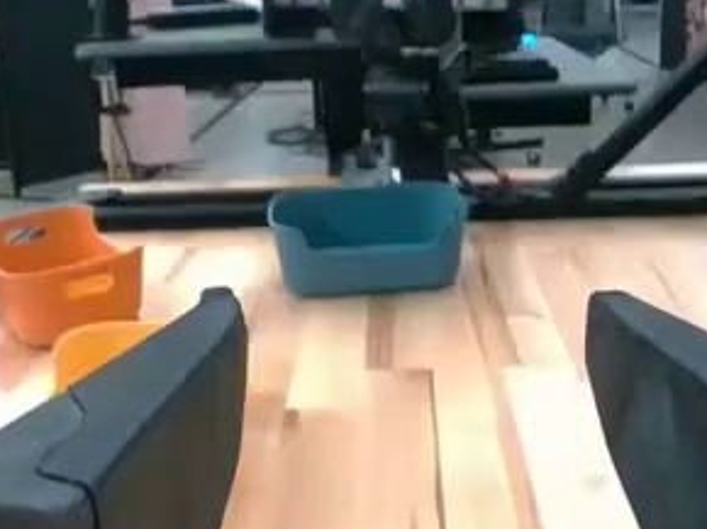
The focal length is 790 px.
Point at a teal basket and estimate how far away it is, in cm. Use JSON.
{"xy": [386, 218], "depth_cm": 68.1}
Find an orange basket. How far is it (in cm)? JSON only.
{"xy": [57, 276], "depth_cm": 52.6}
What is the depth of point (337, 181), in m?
0.864
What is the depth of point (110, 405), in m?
0.072
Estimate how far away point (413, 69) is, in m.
0.700
